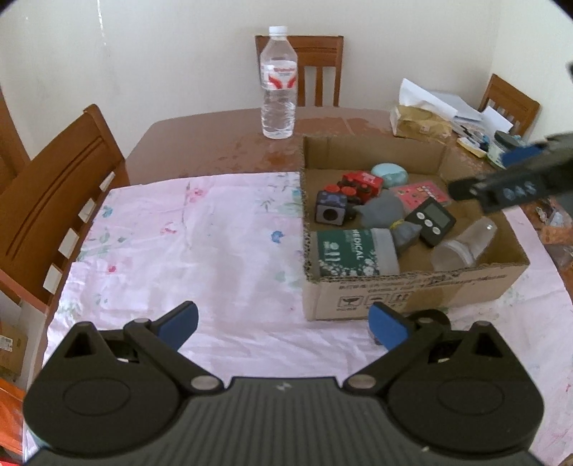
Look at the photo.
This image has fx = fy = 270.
**Which of the spot at pixel (110,426) or the spot at pixel (402,118) is the shorter distance from the camera?**
The spot at pixel (110,426).

**Which lies at a shorter distance from the camera: the spot at pixel (235,280) or the spot at pixel (424,52)?**
The spot at pixel (235,280).

**Give me the range from the camera to the spot at pixel (215,243). Use cm.**
31 cm.

**How far is it from the spot at pixel (235,280) over to the spot at pixel (110,426) (cm)?**
24 cm.

**Is it more than 10 cm from the camera to the spot at pixel (236,361)? Answer yes or no.**
Yes.

**How far apart, point to point, are the spot at pixel (215,243) and the spot at pixel (424,52) (cm)?**
137 cm.

**How far off is the spot at pixel (312,273) from whoever took this picture (cm)?**
20 cm.

